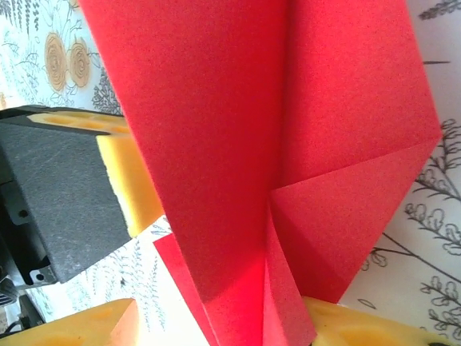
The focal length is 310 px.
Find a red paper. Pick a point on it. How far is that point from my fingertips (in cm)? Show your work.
Where the fingertips would meet: pixel (212, 310), depth ≈ 9.3 cm
Red paper: pixel (294, 105), depth ≈ 8.3 cm
Ahead = object depth − fingertip depth = 8.3 − 9.3 = -1.0 cm
Right of the fingertips ≈ 2.2 cm
Down from the fingertips ≈ -5.8 cm
Straight-line distance = √(ahead² + right² + down²) = √((-1.0)² + 2.2² + (-5.8)²) = 6.3 cm
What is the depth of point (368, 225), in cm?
8.0
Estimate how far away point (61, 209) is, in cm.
10.2
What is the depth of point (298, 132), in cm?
8.5
